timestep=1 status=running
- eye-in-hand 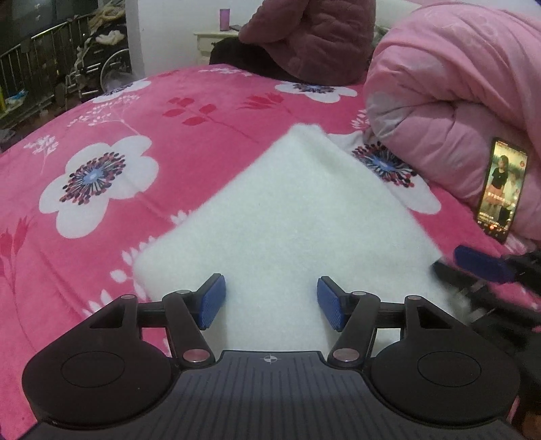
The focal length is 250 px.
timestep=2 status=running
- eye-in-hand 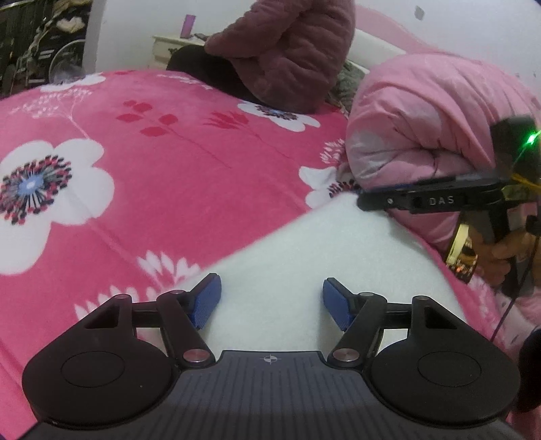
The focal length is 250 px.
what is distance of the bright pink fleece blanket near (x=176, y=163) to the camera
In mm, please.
324 mm
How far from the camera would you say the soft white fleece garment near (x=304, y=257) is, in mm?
160 mm
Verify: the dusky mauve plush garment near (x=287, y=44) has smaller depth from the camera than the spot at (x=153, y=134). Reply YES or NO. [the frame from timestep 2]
NO
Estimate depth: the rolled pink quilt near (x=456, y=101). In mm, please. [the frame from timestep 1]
284 mm
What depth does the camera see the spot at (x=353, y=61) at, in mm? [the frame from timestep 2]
1033 mm
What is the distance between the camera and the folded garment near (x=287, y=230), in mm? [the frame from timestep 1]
174 mm
